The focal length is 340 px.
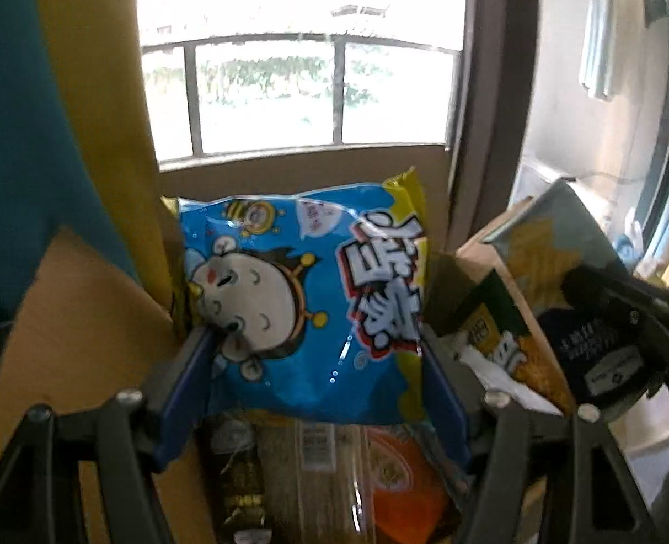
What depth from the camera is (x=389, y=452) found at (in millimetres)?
235

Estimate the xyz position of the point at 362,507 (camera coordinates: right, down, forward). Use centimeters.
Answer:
(2.1, 14.9, 17.6)

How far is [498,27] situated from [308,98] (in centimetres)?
151.7

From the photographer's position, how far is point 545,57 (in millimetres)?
1555

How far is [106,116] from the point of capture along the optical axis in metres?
0.15

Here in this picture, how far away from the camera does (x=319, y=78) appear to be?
1.53 m

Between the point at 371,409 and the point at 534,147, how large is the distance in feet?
8.24

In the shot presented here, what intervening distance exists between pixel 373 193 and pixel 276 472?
0.18m

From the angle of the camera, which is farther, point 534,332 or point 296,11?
point 296,11

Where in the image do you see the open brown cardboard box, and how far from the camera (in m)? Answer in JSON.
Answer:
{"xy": [86, 330], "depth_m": 0.142}

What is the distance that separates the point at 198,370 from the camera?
0.300ft

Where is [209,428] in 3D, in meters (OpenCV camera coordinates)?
(-0.084, 0.111, 0.207)

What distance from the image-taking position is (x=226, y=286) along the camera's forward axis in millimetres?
110

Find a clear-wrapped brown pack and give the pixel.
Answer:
(323, 496)

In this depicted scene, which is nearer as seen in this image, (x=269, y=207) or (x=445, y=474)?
(x=269, y=207)

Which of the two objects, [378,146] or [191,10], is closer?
[378,146]

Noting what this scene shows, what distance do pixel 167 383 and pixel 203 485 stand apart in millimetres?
145

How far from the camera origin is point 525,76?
284 mm

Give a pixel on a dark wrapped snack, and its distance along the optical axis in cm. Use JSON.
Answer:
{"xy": [240, 490], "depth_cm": 17.7}

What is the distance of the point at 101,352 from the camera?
0.15 meters

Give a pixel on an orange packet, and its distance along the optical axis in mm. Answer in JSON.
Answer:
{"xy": [403, 490], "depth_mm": 209}
